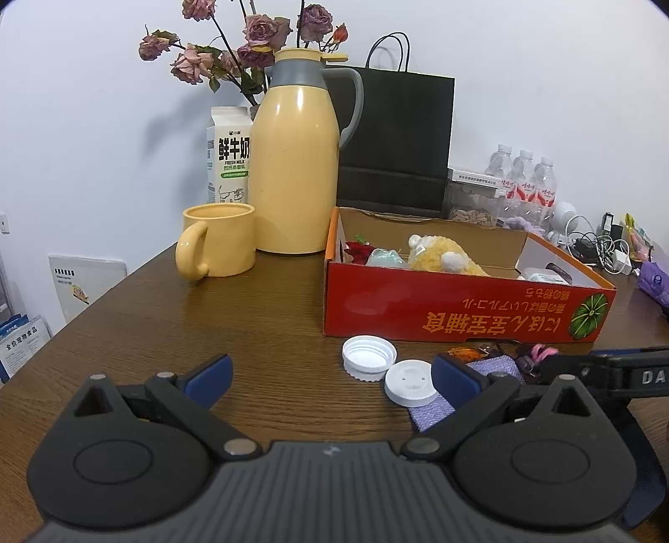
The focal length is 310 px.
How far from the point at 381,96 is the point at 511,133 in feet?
1.100

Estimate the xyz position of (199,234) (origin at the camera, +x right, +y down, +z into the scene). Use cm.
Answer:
(-14.5, -4.9, 31.7)

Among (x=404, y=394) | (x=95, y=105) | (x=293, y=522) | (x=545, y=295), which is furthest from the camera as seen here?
(x=95, y=105)

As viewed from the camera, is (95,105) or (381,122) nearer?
(381,122)

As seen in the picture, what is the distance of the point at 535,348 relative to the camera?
0.194 metres

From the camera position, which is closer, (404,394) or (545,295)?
(404,394)

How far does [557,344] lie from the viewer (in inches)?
10.41

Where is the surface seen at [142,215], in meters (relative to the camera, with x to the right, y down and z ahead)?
(-0.508, -0.170, 0.713)

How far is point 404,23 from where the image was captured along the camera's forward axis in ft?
1.636

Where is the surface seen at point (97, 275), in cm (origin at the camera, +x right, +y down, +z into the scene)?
(-74.4, -1.0, 78.3)

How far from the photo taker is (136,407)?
8.0 centimetres

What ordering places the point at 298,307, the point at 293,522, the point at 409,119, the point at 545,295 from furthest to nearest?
the point at 409,119, the point at 298,307, the point at 545,295, the point at 293,522

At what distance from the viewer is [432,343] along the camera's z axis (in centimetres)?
26.6

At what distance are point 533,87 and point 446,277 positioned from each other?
0.663 metres

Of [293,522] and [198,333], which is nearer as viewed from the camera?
[293,522]

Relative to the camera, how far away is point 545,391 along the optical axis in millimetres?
81

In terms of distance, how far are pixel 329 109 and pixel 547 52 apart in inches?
24.48

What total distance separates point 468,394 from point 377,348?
0.134 metres

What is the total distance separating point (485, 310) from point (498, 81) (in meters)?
0.607

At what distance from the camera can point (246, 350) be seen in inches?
9.58

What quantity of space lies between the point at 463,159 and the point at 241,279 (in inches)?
21.47

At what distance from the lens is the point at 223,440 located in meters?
0.061

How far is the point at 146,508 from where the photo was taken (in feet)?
0.117
